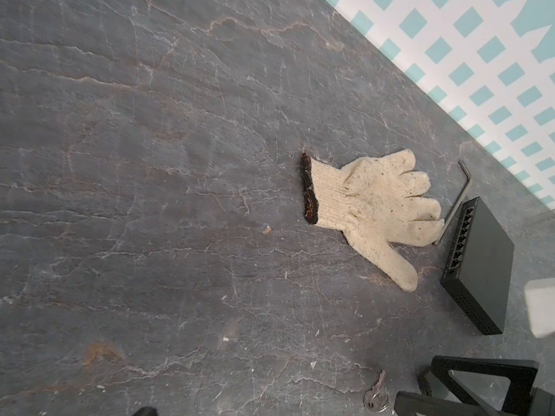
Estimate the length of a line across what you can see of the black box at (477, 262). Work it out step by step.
Real size ≈ 16.4 cm
Opposite edges: (470, 319), (485, 205)
Size in pixels = sqrt((485 - 470)^2 + (319 - 205)^2) = 115 px
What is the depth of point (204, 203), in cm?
24.1
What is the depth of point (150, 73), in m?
0.244
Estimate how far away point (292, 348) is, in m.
0.249
